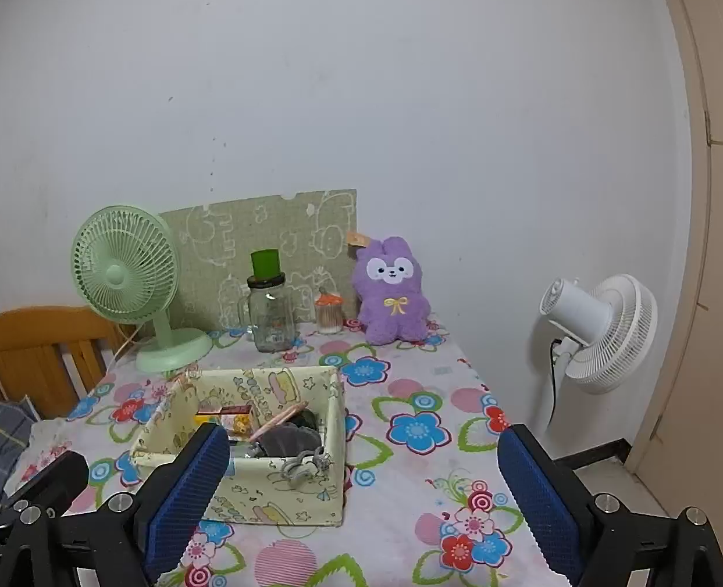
Query: Looking from the camera, how much further away is pixel [446, 151] than pixel [298, 568] (metres)? Tell me briefly.
Result: 0.47 meters behind.
Query: Please tell me the depth of pixel [94, 170] as seen from the camera. Use metres. Tell me briefly.
Result: About 0.63 meters.
Query: Can you estimate how far pixel [478, 69] is from pixel [355, 240] (metres)? Tell me briefly.
Result: roughly 0.49 meters
Query: Estimate, in the real 3D scene, the distance from pixel [648, 434] to pixel [298, 568]. Use metres. Tell me briefly.
Result: Straight line: 1.36 meters.
